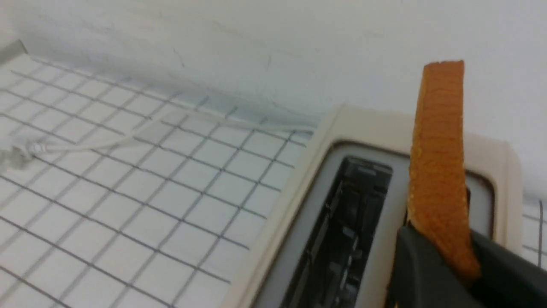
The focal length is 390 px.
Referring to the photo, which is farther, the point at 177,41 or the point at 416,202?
the point at 177,41

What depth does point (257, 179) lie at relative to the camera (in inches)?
17.69

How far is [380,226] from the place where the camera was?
19.1cm

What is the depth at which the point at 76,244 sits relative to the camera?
406 millimetres

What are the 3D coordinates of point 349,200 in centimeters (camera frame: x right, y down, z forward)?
(3.8, 2.2, 21.4)

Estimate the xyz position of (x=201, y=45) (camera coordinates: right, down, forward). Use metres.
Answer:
(-0.101, -0.148, 0.495)

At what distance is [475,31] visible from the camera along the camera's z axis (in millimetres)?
335

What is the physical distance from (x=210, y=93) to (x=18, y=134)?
10.60 inches

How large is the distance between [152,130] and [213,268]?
0.792ft

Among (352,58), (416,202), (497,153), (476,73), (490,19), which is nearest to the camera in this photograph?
(416,202)

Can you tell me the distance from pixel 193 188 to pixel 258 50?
179 mm

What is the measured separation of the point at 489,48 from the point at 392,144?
0.189 metres

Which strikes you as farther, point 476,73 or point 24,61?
point 24,61

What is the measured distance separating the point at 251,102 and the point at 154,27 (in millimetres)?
159

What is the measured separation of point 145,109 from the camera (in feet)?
1.861

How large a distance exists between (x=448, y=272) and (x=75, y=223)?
0.429m

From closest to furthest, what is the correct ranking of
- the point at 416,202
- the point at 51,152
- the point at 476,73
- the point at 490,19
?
the point at 416,202 → the point at 490,19 → the point at 476,73 → the point at 51,152

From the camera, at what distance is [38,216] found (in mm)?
436

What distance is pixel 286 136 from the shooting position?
1.643 ft

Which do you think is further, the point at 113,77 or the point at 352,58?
the point at 113,77

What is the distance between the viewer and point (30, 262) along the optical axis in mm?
394

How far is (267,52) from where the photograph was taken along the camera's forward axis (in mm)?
455

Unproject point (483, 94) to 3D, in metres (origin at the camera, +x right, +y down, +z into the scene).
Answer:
(0.190, -0.063, 0.369)
